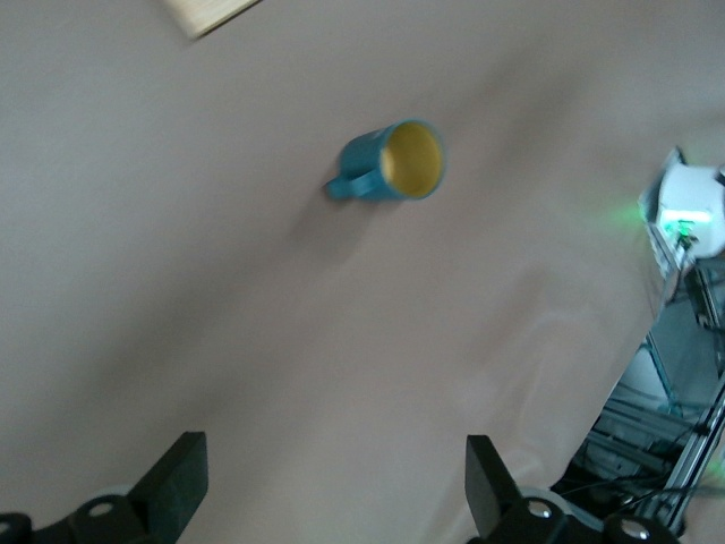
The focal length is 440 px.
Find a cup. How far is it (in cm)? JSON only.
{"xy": [393, 163], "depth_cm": 51.2}
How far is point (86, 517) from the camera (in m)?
0.100
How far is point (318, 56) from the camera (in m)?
0.481
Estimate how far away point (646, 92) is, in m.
0.832
